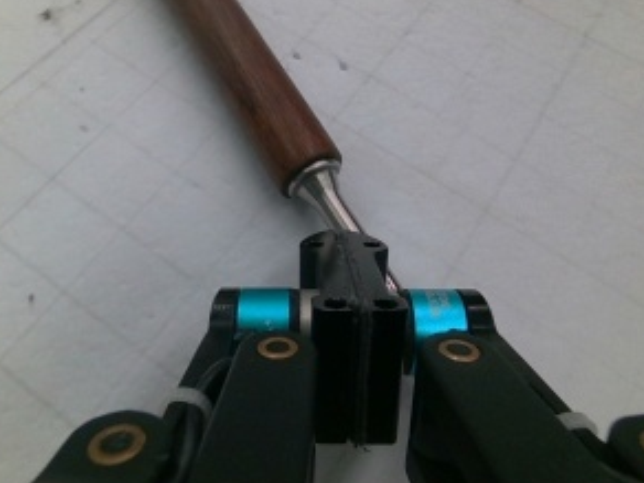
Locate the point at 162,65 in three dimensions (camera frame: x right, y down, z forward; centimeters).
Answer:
(-4.6, -5.1, 13.6)

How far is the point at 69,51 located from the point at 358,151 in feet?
0.288

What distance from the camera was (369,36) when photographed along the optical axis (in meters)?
0.149

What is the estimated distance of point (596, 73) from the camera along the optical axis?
0.504ft

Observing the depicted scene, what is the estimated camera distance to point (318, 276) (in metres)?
0.087

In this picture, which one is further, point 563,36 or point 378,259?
point 563,36

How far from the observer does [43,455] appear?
0.092m

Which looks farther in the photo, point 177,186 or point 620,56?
point 620,56

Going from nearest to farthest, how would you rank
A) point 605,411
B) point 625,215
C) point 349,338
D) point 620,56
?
point 349,338, point 605,411, point 625,215, point 620,56

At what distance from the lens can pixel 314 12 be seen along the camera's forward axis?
15.1 cm

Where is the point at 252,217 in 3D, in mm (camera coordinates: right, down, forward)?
(-17, -6, 119)

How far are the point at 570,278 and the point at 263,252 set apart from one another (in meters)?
0.077

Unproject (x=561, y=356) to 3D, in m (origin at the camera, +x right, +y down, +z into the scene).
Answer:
(0.055, 0.027, 0.114)

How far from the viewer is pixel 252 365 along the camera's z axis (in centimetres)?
6.4

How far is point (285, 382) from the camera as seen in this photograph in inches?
2.37

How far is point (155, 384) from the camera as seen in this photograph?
0.100m

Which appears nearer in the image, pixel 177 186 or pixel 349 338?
pixel 349 338

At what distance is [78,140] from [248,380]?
0.094m

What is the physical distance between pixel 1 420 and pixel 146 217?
2.10 inches

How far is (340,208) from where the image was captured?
10.7 cm

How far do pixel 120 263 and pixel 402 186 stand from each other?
0.074 metres

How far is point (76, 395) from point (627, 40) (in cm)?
19.1

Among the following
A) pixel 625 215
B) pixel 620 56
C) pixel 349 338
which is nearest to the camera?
pixel 349 338
